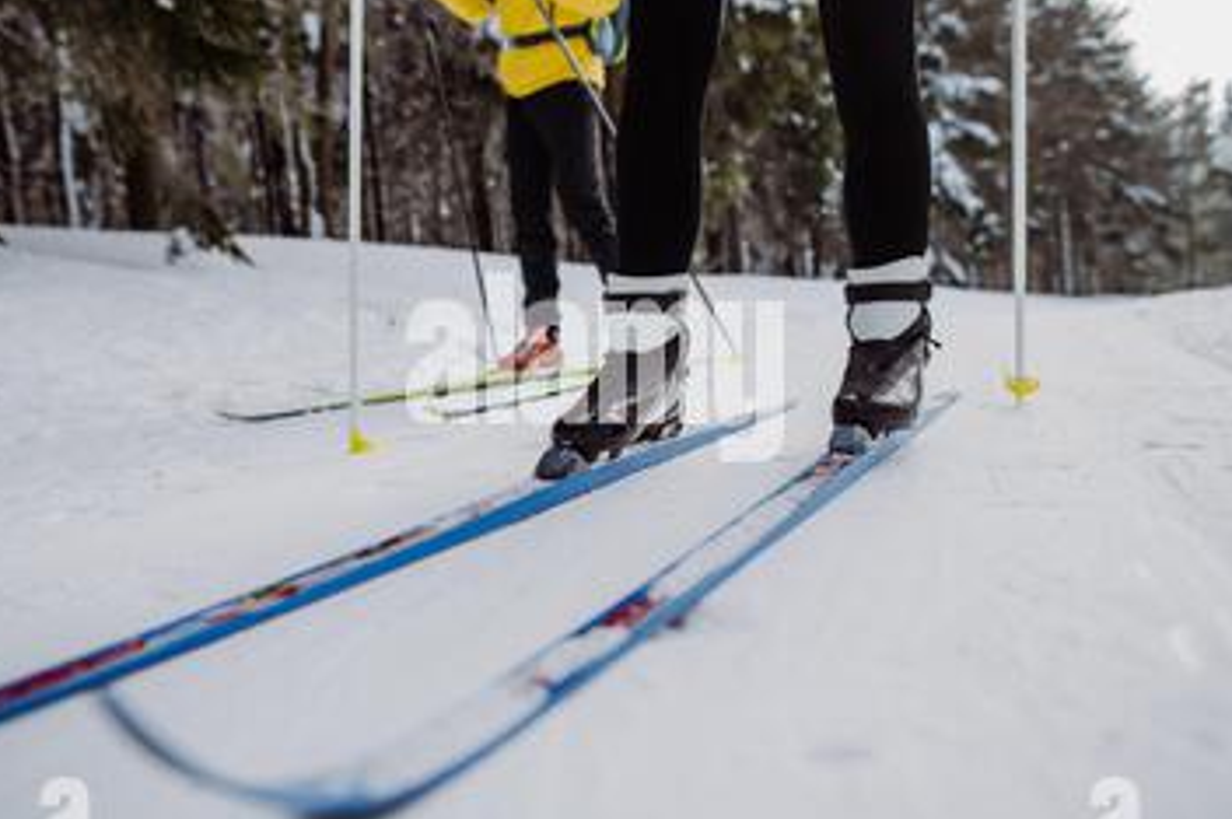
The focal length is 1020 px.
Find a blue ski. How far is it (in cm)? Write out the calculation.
Pixel: (537, 670)
Edge pixels: (229, 796), (950, 404)
Apparent size = sqrt((950 - 229)**2 + (796 - 404)**2) = 821 px
True size ~ 75.4 cm
Depth = focal length * true size / apparent size = 1020 * 75.4 / 821 = 93.7 cm
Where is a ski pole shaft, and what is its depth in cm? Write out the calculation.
Pixel: (456, 166)
Edge pixels: (421, 12), (495, 358)
Apparent size = sqrt((495 - 421)**2 + (358 - 12)**2) = 354 px
True size ~ 105.1 cm
Depth = focal length * true size / apparent size = 1020 * 105.1 / 354 = 302.8 cm
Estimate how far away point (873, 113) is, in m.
1.531
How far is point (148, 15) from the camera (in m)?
3.654
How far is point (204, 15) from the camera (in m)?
3.741
